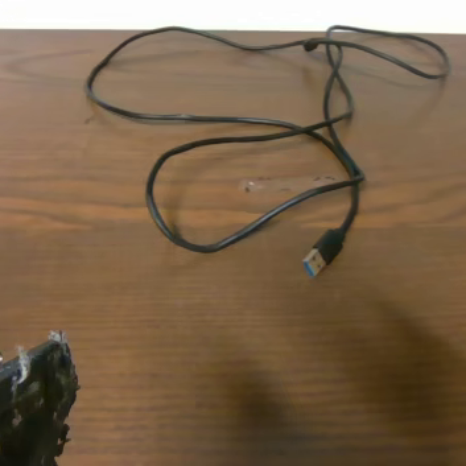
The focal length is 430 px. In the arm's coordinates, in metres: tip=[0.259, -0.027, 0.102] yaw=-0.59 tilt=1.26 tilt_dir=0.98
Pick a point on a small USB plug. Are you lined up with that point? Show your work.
Small USB plug: at (325, 250)
Going straight down, the gripper lands: below the picture
Gap right in the picture: about 0.031 m
Gap up in the picture: about 0.140 m
Picture right, in the arm's axes = (cos(yaw), sin(yaw)) = (cos(-0.59), sin(-0.59)) = (0.831, -0.556)
Picture up, in the arm's axes = (-sin(yaw), cos(yaw)) = (0.556, 0.831)
Move = gap right * picture right + gap up * picture up = 0.031 * (0.831, -0.556) + 0.140 * (0.556, 0.831) = (0.104, 0.099) m
Goal = tip + move = (0.259, -0.027) + (0.104, 0.099) = (0.363, 0.072) m
Length of the move = sqrt(0.104^2 + 0.099^2) = 0.144 m
Lined up (within 0.02 m)? 0.144 >= 0.02, so no
